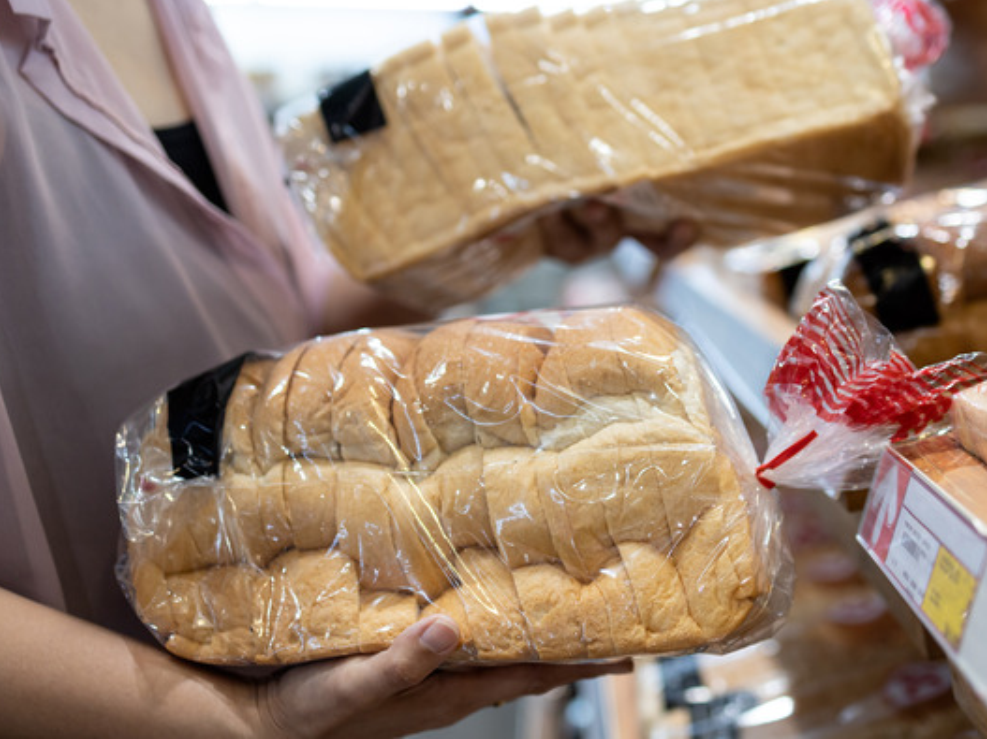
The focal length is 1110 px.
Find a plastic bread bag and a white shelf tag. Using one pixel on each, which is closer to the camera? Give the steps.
Plastic bread bag: pixel (454, 498), depth: about 43.0 cm
White shelf tag: pixel (924, 547), depth: about 36.1 cm
Compare the depths: 36.1 < 43.0
Closer: white shelf tag
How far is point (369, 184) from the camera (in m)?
0.608
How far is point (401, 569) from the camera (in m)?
0.431
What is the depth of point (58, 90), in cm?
52.2
